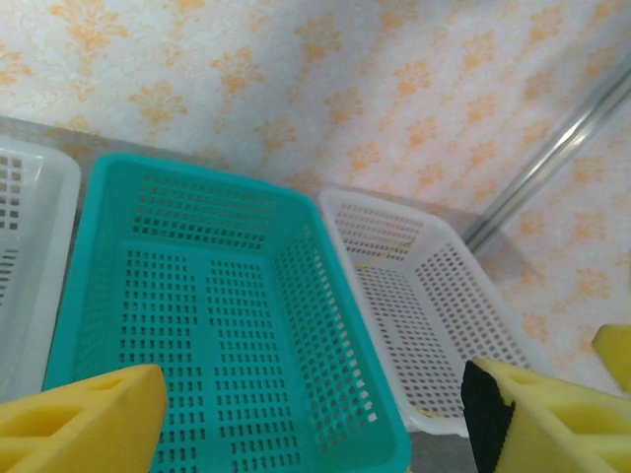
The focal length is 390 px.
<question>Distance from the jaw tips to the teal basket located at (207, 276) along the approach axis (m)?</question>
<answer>about 0.341 m</answer>
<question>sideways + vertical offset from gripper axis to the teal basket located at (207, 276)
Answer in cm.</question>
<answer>13.5 cm to the left / 18.1 cm down</answer>
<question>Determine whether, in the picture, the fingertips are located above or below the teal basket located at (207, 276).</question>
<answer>below</answer>
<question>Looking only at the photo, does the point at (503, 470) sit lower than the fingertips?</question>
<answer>yes</answer>
